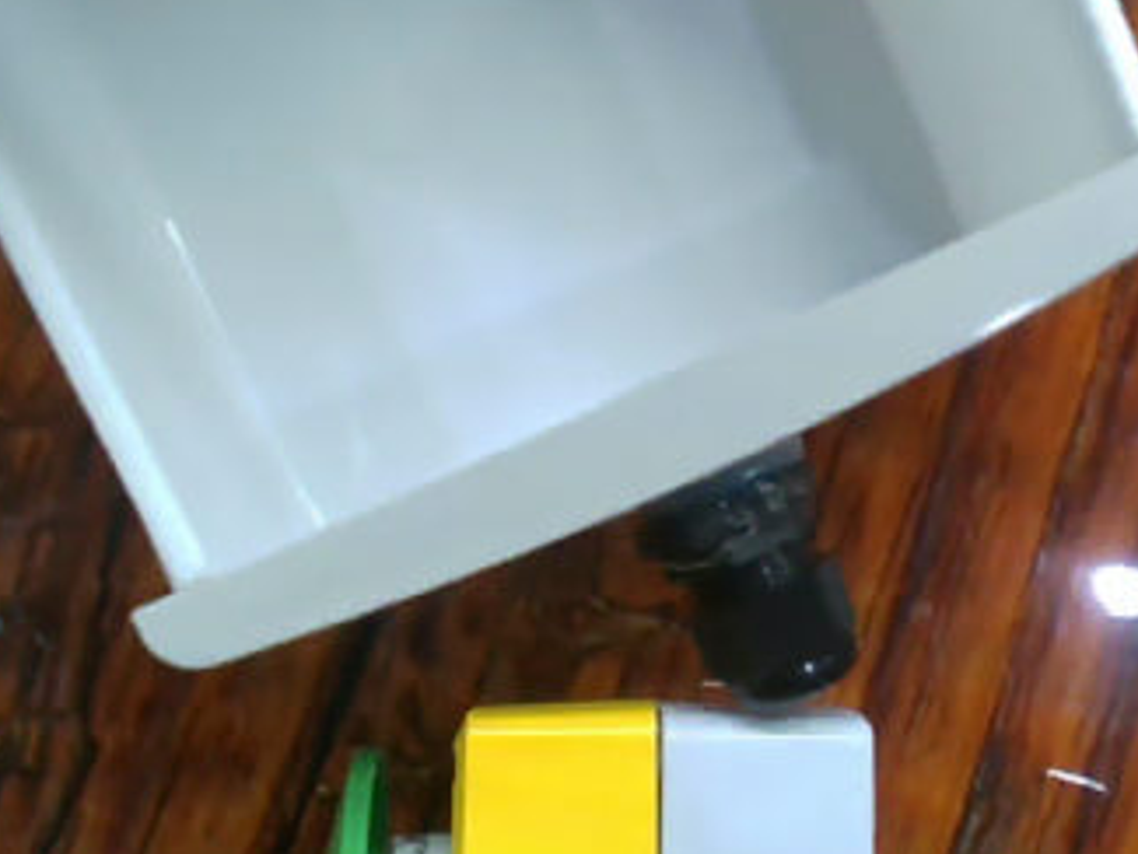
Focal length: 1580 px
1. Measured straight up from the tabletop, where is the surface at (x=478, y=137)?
0.0 inches
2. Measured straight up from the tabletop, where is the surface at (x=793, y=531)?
3.2 inches
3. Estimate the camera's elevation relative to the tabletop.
12.2 inches
